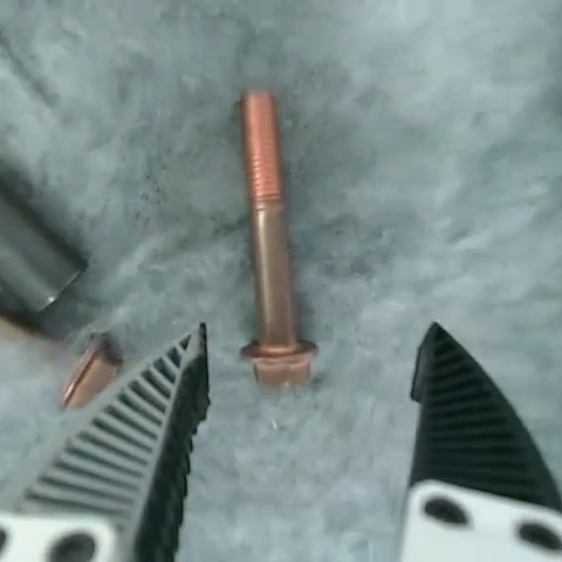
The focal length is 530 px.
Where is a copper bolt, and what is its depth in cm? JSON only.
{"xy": [268, 234], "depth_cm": 13.1}
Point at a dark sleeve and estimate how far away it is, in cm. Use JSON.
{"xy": [2, 234], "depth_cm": 12.6}
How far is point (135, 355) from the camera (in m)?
0.141
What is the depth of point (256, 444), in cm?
14.7
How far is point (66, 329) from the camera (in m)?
0.139
